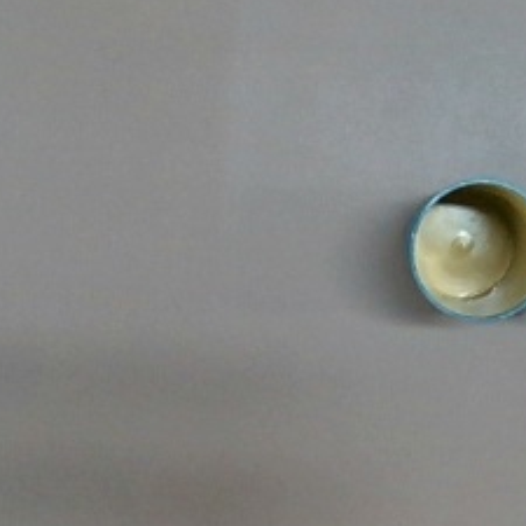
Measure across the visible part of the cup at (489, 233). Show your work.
Real span ≈ 9.0 cm
Edges: (489, 181), (489, 319)
Span in the image = 319 − 181 = 138 px
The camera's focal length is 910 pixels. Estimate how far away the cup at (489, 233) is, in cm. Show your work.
Distance = focal length × real span ÷ span in the image = 910 × 9.0 ÷ 138 = 59.3 cm
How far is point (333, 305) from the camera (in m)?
0.621
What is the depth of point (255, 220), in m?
0.614
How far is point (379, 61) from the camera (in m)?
0.598
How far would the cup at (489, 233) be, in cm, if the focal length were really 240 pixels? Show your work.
Distance = focal length × real span ÷ span in the image = 240 × 9.0 ÷ 138 = 15.7 cm
